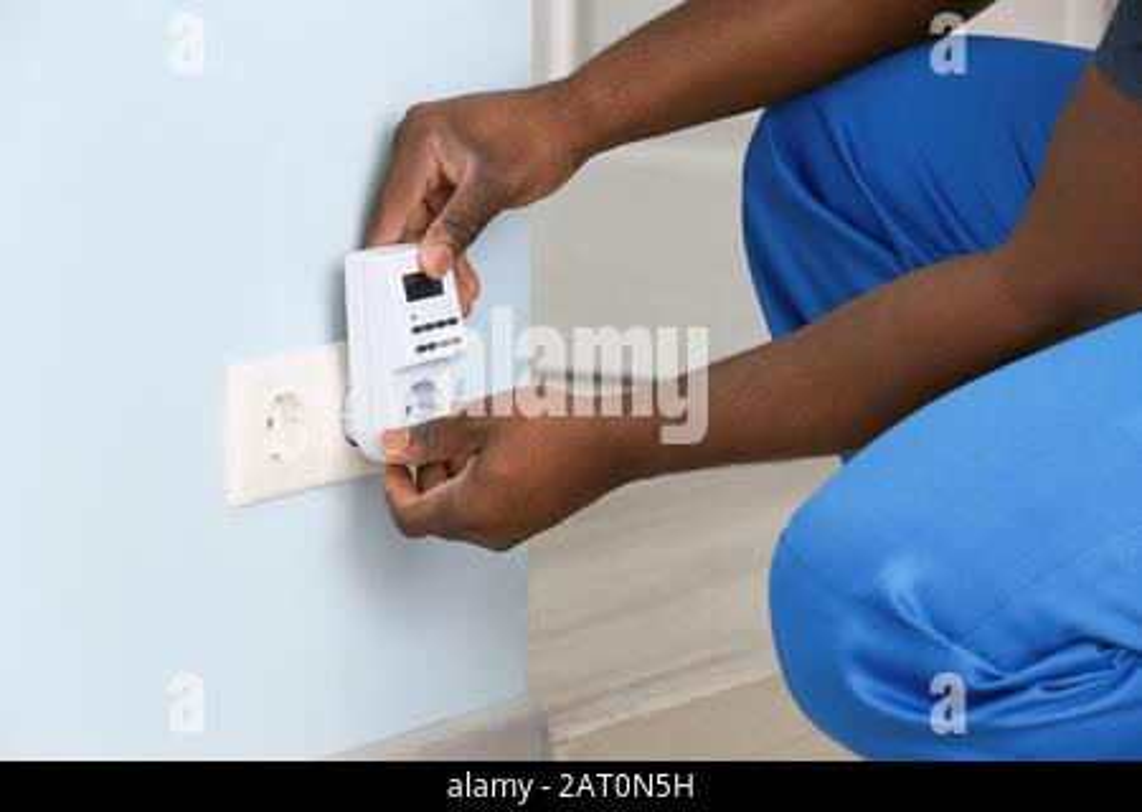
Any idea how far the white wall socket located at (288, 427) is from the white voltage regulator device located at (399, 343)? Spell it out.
eight centimetres
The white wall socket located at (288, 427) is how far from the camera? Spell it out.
one hundred ninety centimetres
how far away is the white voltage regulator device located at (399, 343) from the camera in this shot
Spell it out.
one hundred eighty-eight centimetres
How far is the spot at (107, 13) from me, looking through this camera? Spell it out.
one hundred seventy-four centimetres
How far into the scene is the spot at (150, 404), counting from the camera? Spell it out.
one hundred eighty centimetres
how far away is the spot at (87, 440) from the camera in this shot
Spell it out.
one hundred seventy-seven centimetres
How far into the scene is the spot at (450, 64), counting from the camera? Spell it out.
one hundred ninety-four centimetres
